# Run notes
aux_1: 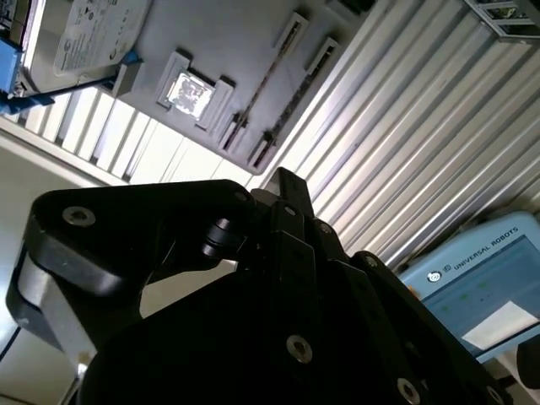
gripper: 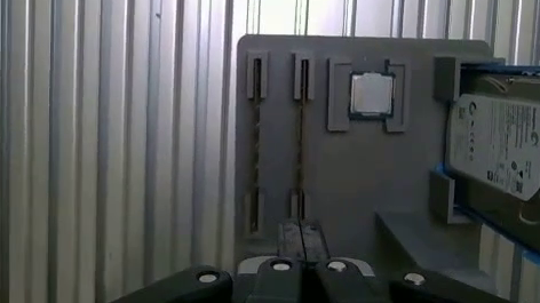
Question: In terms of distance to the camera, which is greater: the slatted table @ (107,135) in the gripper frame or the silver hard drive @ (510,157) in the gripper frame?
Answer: the slatted table

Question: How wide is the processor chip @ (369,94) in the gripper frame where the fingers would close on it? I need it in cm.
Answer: 3.4 centimeters

